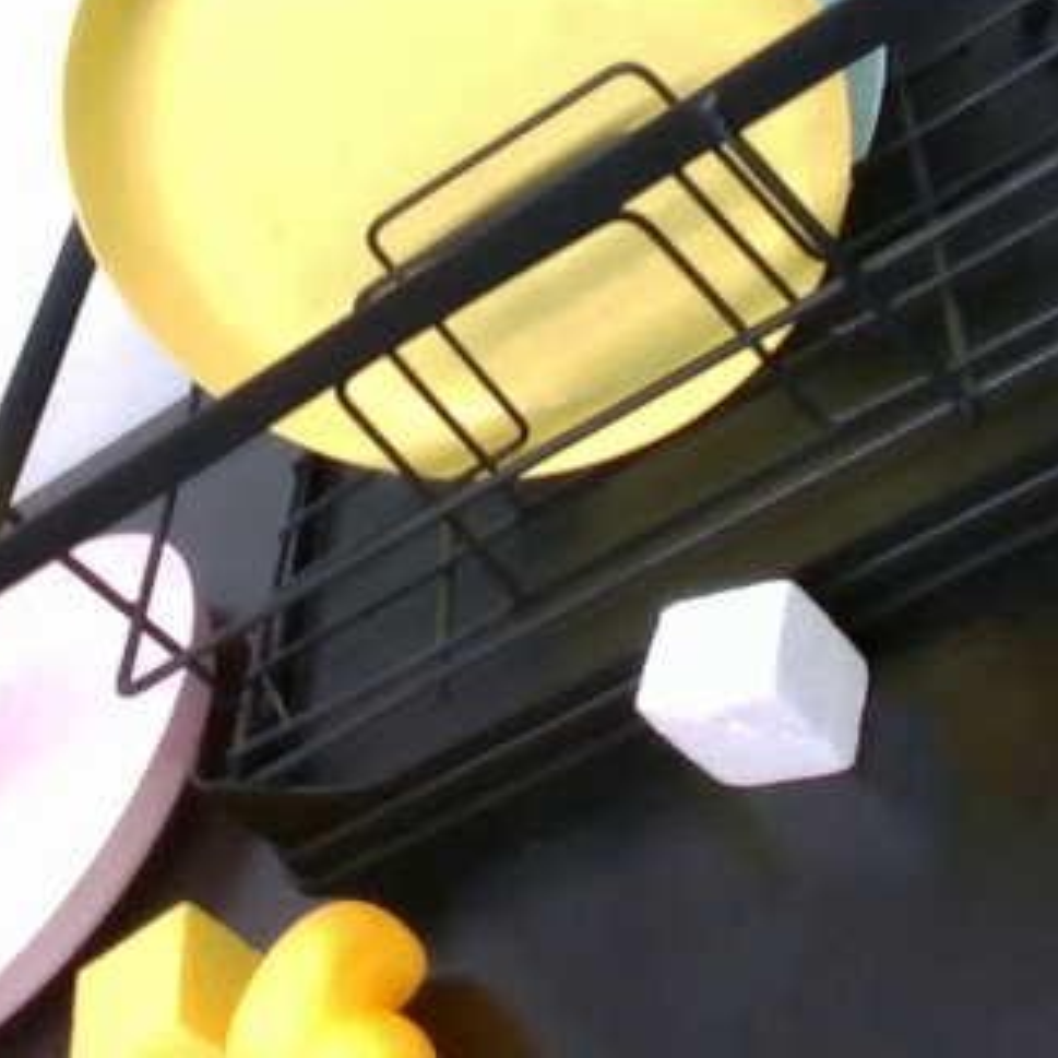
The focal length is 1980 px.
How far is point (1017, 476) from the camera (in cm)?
43.9
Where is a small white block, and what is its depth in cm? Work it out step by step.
Location: (755, 682)
Edge pixels: (636, 700), (866, 669)
Size in pixels = √((866 - 636)² + (700 - 669)²) = 232 px
True size ≈ 5.3 cm
Distance from the camera = focal length · true size / size in pixels = 1980 · 5.3 / 232 = 45.2 cm
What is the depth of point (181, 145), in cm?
50.2
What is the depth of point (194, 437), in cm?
41.4
